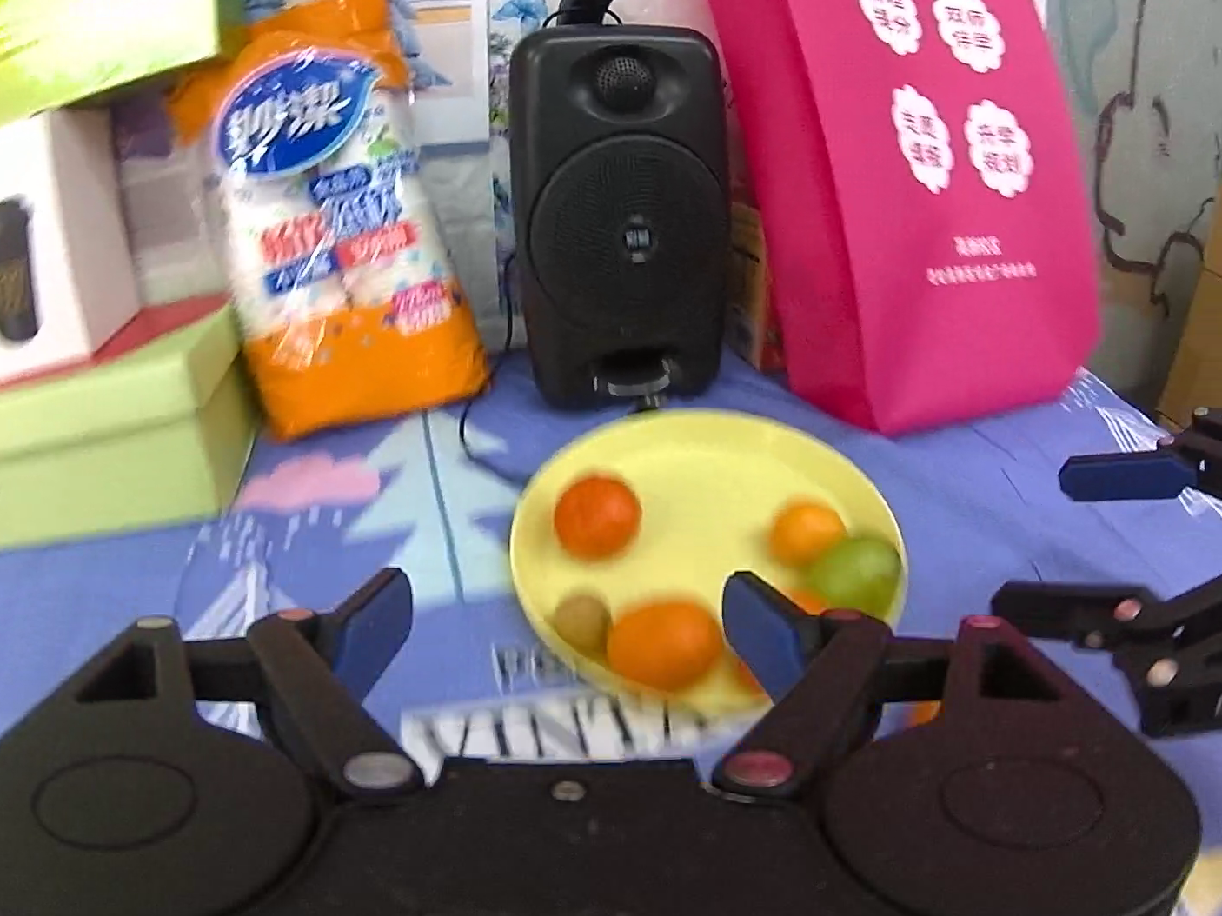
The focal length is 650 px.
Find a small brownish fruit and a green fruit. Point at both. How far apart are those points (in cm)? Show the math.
Small brownish fruit: at (581, 620), depth ≈ 25.0 cm
Green fruit: at (854, 571), depth ≈ 24.4 cm
Gap in the image plane ≈ 11.5 cm
Depth gap = 25.0 - 24.4 = 0.6 cm
Distance = √(gap in the image plane² + depth gap²) = √(11.5² + 0.6²) = 11.5 cm
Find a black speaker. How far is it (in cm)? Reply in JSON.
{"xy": [620, 215], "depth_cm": 34.6}
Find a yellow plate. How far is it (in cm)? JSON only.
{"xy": [715, 459], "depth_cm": 35.6}
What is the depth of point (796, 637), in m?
0.102
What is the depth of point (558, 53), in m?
0.304
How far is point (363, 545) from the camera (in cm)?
31.0
